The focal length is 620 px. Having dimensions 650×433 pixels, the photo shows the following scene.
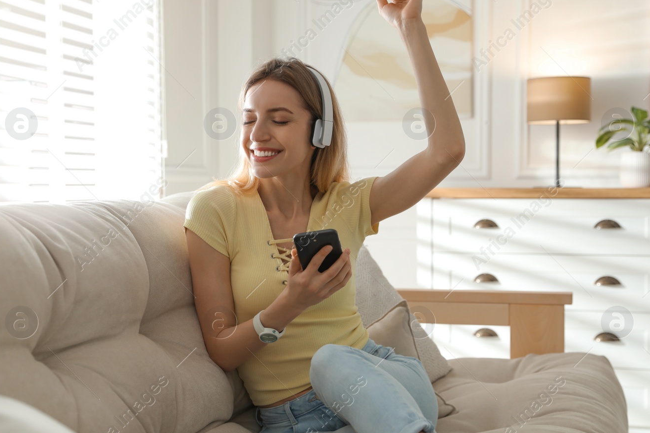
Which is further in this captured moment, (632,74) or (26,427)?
(632,74)

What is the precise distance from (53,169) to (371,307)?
1138mm

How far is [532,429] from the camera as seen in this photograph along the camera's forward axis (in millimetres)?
1220

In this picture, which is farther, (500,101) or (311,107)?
(500,101)

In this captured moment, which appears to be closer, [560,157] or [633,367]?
[633,367]

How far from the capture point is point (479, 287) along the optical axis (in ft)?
8.52

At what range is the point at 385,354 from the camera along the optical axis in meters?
1.22

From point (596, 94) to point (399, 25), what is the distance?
2.02 meters

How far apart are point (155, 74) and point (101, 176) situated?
0.56 meters

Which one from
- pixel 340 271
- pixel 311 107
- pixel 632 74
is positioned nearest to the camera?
pixel 340 271

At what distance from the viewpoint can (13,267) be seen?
73cm

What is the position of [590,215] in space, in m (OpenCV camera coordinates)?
(1.08, 0.00, 2.52)

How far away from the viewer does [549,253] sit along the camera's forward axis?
2.56 metres

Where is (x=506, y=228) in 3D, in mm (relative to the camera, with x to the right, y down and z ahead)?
(752, 52, 2576)

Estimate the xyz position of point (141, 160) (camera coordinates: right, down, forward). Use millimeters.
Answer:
(-731, -222, 2467)

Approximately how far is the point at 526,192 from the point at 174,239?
1773 mm

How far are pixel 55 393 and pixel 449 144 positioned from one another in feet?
2.82

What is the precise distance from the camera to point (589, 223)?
2519 millimetres

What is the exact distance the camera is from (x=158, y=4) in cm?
258

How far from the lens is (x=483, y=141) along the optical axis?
10.3 ft

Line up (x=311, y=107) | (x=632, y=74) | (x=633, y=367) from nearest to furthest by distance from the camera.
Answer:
(x=311, y=107) < (x=633, y=367) < (x=632, y=74)

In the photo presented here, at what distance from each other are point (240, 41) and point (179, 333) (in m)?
2.32

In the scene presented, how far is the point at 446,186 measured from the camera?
321cm
